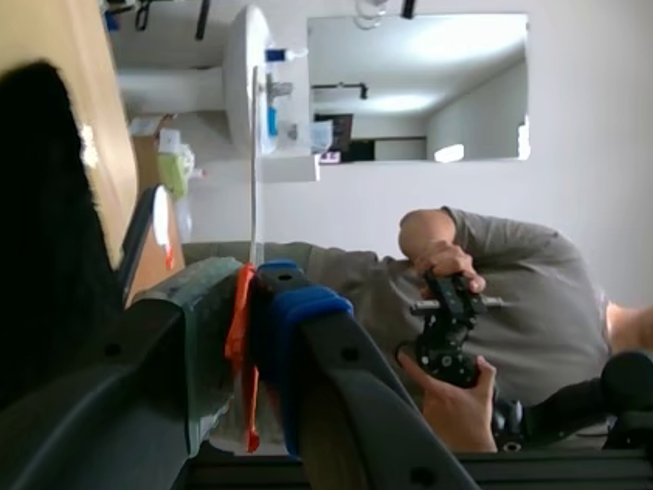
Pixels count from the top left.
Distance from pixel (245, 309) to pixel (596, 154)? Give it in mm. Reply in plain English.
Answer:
Measured point to point, pixel (596, 154) and pixel (245, 309) are 2628 millimeters apart.
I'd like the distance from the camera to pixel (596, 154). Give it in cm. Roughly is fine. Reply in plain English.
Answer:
From where the picture was taken, pixel (596, 154) is about 247 centimeters away.
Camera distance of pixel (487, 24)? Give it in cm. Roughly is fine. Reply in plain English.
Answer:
Along the camera's viewing axis, pixel (487, 24) is 243 centimeters out.
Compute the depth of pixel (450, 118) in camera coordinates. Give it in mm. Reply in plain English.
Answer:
Pixel (450, 118) is at a depth of 2585 millimeters.
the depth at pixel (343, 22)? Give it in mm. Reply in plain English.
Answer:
Seen from the camera, pixel (343, 22) lies at a depth of 2491 millimeters.
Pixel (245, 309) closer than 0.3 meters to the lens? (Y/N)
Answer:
Y.
